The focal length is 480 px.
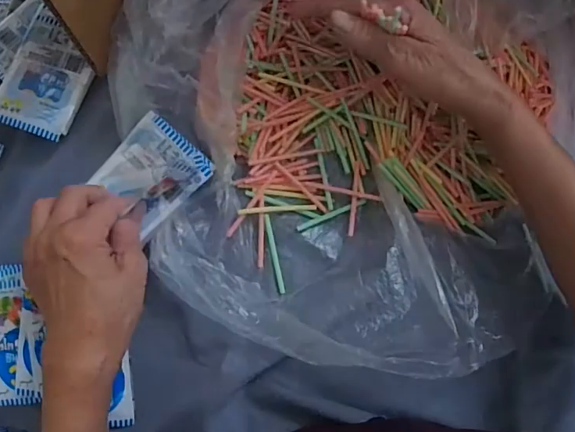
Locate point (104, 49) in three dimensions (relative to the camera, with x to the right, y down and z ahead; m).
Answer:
(-0.142, -0.141, 0.358)

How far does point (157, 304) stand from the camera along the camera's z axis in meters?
0.362

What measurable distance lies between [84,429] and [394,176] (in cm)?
28.9

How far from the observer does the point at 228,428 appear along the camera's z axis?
13.38 inches

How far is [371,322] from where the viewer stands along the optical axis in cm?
33.7

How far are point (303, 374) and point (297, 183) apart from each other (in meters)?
0.148

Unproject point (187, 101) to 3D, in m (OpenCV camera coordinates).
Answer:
(-0.078, -0.095, 0.381)

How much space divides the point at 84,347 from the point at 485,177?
0.331 metres

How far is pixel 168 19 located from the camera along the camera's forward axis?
346 mm

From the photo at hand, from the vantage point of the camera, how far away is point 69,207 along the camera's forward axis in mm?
300

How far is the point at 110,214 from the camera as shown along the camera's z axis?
1.023 ft

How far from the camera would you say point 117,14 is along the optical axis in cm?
36.2

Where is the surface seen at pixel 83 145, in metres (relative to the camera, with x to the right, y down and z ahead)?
(-0.174, -0.067, 0.390)

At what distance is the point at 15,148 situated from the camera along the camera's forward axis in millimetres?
386

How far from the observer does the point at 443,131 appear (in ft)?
1.272

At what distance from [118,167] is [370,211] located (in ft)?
0.665
